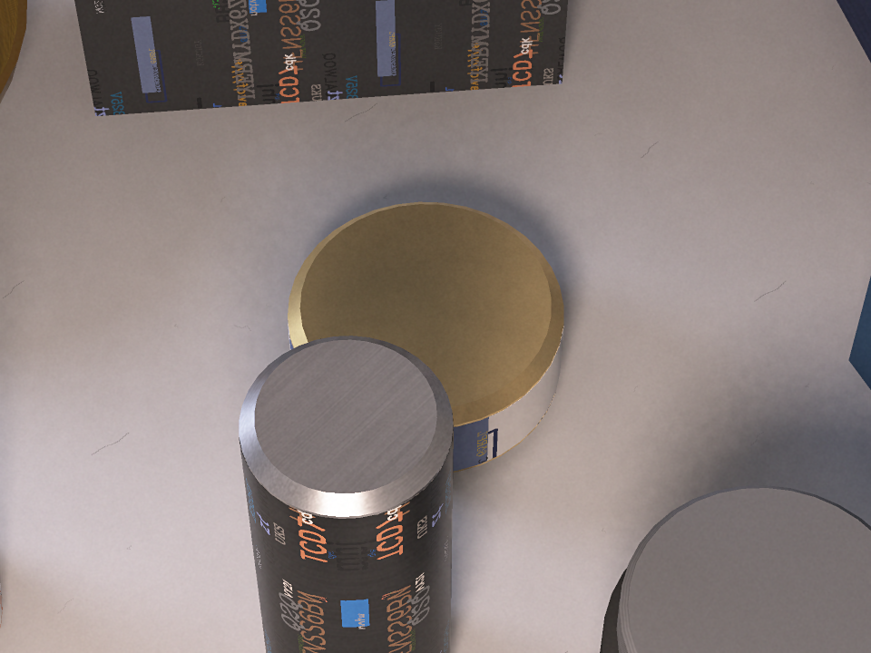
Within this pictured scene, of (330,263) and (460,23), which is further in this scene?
(460,23)

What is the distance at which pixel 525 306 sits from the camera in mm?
715

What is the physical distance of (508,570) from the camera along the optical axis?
70.2 cm

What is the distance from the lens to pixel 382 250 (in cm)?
72.7

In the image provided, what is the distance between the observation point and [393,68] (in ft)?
2.612

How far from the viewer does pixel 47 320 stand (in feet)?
2.474

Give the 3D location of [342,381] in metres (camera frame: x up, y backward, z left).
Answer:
(-0.014, -0.580, 0.023)

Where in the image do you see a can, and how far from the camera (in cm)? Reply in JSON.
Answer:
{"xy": [350, 499], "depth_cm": 56.2}

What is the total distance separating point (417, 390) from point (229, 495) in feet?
0.507

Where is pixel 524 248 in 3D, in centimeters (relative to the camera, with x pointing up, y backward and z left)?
(2.4, -72.7, -2.8)

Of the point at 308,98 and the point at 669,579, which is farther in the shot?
the point at 308,98

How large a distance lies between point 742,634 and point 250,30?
0.298 metres

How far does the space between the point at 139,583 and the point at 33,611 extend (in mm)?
32

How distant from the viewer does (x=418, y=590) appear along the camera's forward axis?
0.607 m

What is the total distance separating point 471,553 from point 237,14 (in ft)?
0.646

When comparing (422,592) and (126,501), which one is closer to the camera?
(422,592)

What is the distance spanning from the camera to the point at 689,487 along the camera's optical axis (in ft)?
2.358

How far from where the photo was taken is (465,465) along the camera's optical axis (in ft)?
2.347
